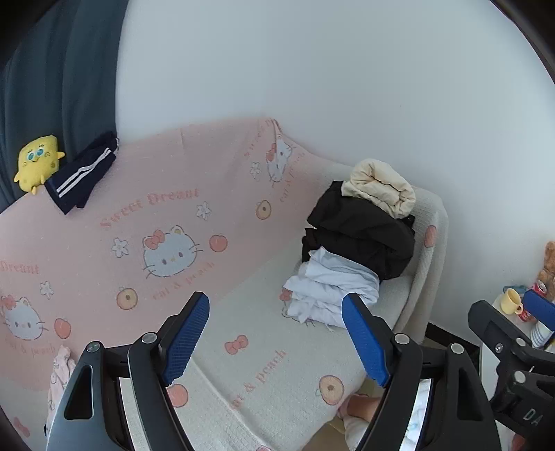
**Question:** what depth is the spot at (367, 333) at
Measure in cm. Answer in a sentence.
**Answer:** It's 7.7 centimetres away.

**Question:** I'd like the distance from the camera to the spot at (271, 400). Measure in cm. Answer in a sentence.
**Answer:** It's roughly 32.9 centimetres from the lens.

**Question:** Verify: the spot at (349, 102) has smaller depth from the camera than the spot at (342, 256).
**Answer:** Nope.

